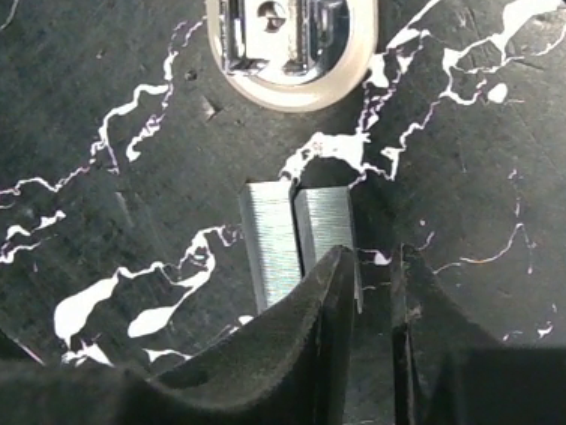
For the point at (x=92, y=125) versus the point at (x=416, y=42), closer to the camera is the point at (x=416, y=42).
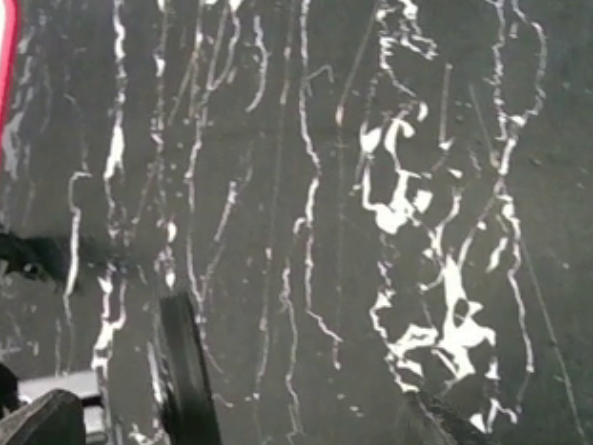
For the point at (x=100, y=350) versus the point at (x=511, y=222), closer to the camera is the point at (x=511, y=222).
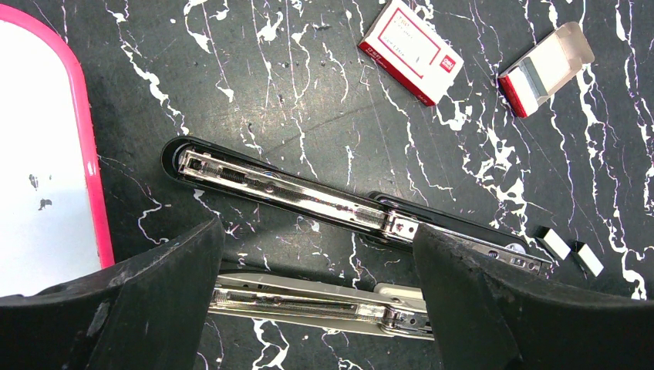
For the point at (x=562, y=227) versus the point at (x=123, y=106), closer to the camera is the point at (x=123, y=106).
